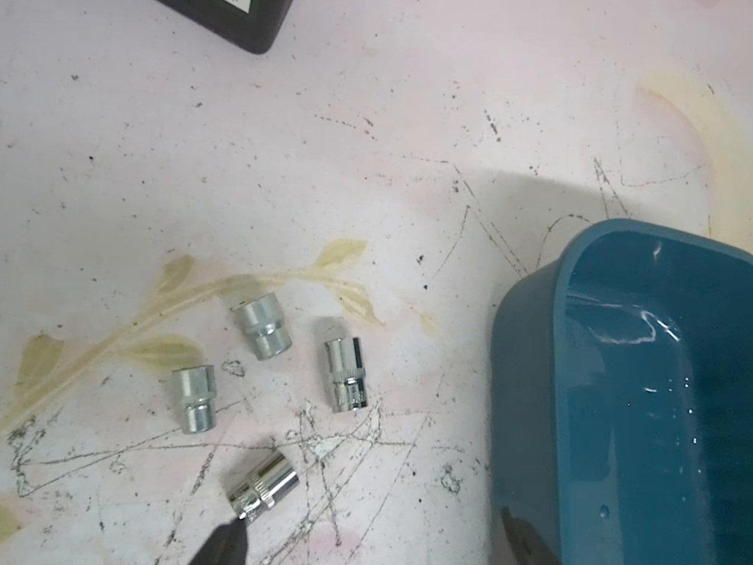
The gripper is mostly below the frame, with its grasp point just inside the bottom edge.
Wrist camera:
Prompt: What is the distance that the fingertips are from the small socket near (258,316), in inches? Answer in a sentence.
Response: I'd put it at 4.8 inches.

